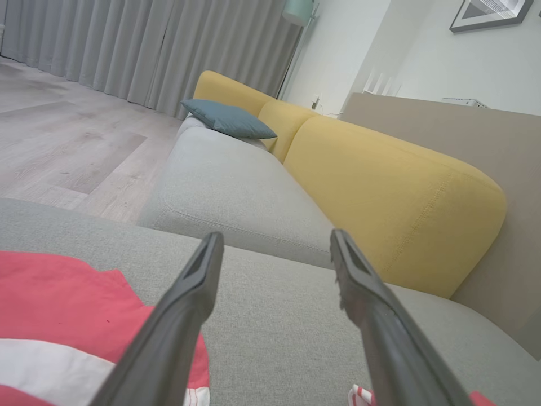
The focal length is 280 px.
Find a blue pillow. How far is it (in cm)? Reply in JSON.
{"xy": [223, 117], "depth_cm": 163.2}
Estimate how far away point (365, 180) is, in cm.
90.1
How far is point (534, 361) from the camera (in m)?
0.538
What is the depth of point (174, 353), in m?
0.062
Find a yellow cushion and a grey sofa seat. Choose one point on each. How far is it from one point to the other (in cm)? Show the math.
Yellow cushion: at (416, 204), depth ≈ 69.4 cm
Grey sofa seat: at (228, 192), depth ≈ 72.4 cm
Gap in the image plane ≈ 48.2 cm
Depth gap = 72.4 - 69.4 = 3.0 cm
Straight-line distance = √(gap in the image plane² + depth gap²) = √(48.2² + 3.0²) = 48.3 cm
